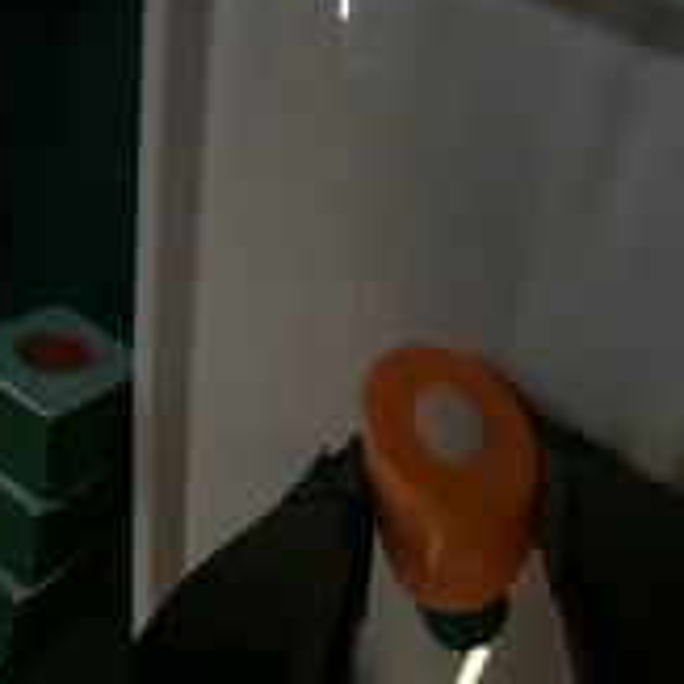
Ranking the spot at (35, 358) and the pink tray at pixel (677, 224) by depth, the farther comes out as the spot at (35, 358).
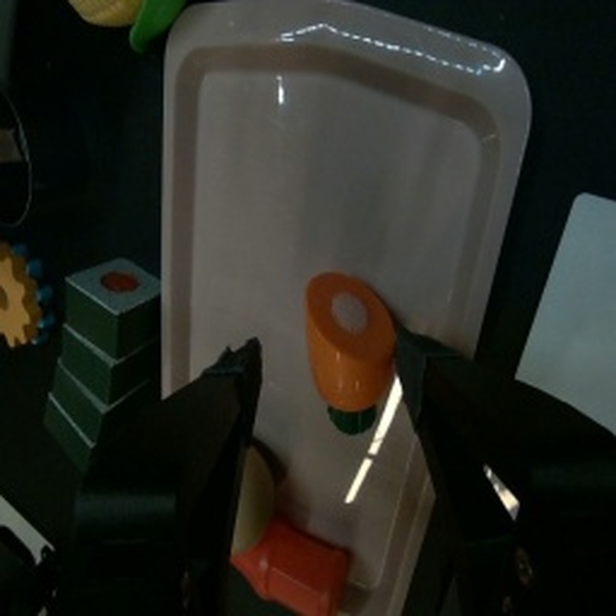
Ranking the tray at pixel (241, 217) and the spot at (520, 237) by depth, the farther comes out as the tray at pixel (241, 217).
